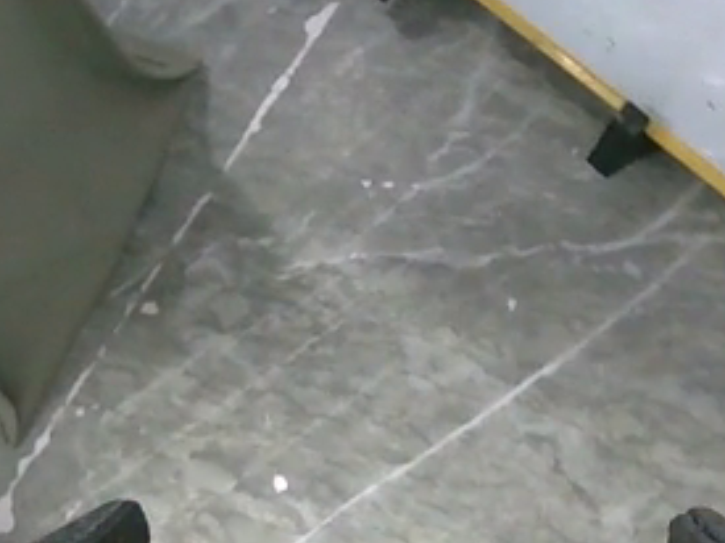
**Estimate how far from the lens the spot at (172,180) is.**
0.533 m

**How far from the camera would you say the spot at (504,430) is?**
0.441 m

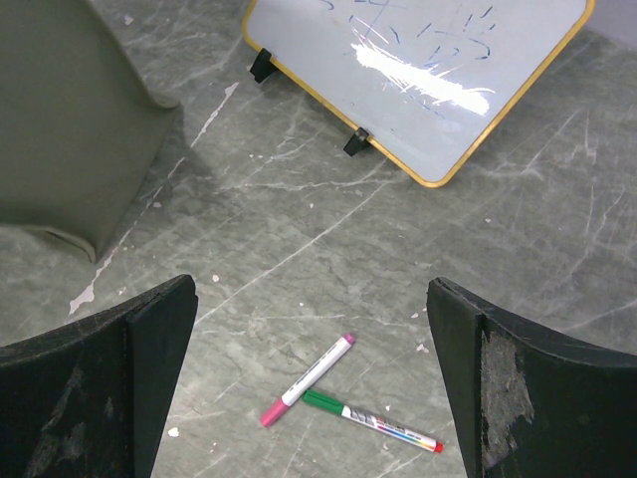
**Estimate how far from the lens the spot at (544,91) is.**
0.448 m

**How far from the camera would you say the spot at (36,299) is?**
0.432 m

